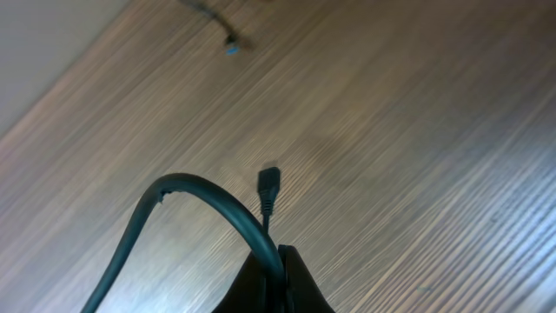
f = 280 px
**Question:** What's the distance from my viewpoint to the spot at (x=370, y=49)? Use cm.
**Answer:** 35.0 cm

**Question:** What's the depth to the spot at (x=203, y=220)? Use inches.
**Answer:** 13.4 in

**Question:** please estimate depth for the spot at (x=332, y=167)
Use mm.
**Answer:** 328 mm

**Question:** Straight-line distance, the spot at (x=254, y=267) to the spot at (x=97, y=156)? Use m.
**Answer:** 0.391 m

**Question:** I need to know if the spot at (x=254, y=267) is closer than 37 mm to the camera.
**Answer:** No

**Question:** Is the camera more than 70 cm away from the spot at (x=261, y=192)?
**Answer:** No

